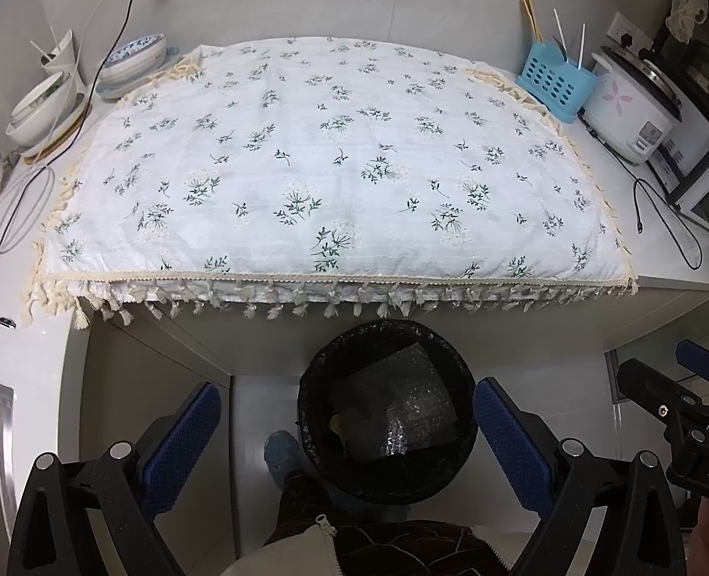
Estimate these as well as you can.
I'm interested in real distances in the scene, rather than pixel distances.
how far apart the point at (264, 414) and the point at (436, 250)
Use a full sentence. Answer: Going straight from the point at (264, 414) to the point at (436, 250) covers 0.891 m.
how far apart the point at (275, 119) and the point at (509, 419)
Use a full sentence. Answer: Going straight from the point at (275, 119) to the point at (509, 419) covers 0.413 m.
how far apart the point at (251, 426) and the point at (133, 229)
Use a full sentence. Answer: Going straight from the point at (251, 426) to the point at (133, 229) covers 0.855 m.
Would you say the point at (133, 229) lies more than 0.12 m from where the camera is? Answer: Yes.
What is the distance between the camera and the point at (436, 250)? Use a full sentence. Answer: Seen from the camera, the point at (436, 250) lies at a depth of 0.295 m.
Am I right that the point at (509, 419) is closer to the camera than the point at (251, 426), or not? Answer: Yes.
